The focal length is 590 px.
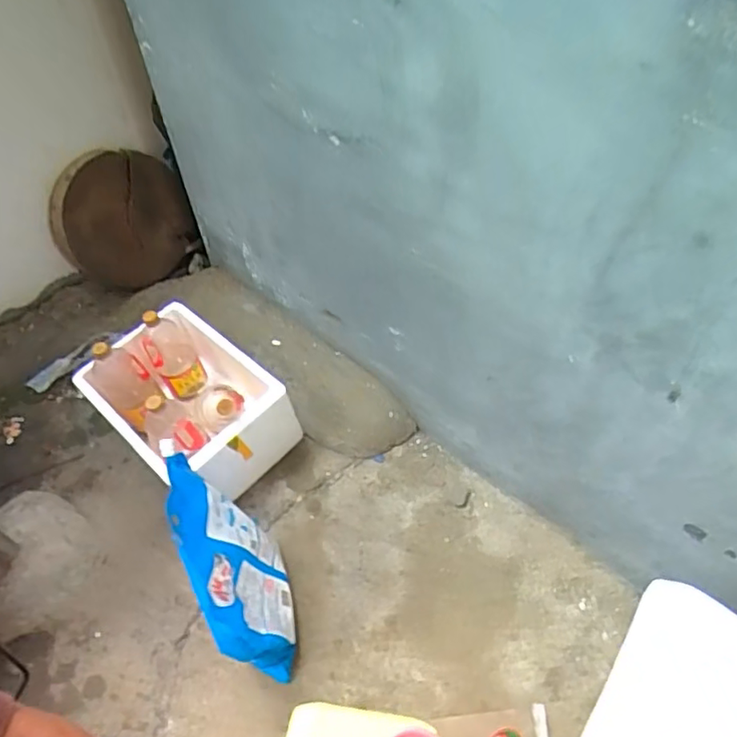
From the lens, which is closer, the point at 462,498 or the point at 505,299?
the point at 505,299

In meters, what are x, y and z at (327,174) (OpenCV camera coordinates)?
(-0.082, -0.386, 1.169)

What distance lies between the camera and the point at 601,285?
803 millimetres

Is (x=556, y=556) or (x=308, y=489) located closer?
(x=556, y=556)

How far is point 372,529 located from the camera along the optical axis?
1.310 m

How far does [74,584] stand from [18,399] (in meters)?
0.620

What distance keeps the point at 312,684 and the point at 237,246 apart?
1.080m

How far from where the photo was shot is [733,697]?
813 mm

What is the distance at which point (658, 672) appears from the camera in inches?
34.26

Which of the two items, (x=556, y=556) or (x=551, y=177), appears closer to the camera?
(x=551, y=177)

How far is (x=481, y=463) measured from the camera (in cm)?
132.3

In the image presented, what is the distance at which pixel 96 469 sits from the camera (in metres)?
1.476

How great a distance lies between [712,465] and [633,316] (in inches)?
10.09

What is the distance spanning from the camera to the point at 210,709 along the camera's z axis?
3.658 ft

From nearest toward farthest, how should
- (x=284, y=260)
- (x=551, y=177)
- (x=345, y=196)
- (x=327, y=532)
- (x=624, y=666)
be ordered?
(x=551, y=177)
(x=624, y=666)
(x=345, y=196)
(x=327, y=532)
(x=284, y=260)

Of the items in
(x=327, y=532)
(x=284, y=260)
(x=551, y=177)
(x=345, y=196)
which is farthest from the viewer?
(x=284, y=260)

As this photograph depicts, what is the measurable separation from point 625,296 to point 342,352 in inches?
30.91

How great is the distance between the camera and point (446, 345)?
1.169 meters

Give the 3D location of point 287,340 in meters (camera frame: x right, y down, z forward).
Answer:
(-0.215, -0.075, 1.552)

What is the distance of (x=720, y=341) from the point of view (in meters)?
0.728

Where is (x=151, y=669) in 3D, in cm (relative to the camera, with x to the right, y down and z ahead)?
(-43.4, 60.3, 117.7)

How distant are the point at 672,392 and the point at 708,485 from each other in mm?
176

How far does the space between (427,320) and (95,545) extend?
36.30 inches
